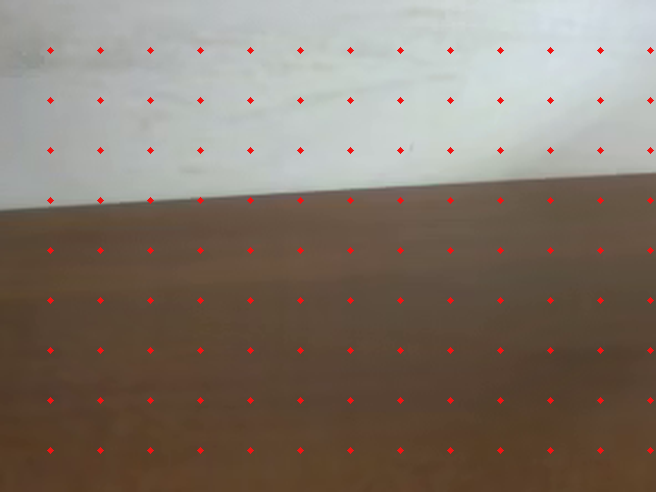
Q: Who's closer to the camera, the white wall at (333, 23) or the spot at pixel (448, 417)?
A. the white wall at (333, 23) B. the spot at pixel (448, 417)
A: B
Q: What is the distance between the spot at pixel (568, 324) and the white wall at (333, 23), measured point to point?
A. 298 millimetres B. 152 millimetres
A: A
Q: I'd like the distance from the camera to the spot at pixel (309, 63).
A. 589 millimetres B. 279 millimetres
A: A
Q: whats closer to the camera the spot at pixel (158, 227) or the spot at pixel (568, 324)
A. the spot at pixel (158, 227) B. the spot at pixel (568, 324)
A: B
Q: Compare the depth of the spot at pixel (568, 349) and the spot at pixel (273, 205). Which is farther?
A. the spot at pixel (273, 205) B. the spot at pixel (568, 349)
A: A
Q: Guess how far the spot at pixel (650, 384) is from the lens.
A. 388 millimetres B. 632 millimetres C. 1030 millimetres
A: A
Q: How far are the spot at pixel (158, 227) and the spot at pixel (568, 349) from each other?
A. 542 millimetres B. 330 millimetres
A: B
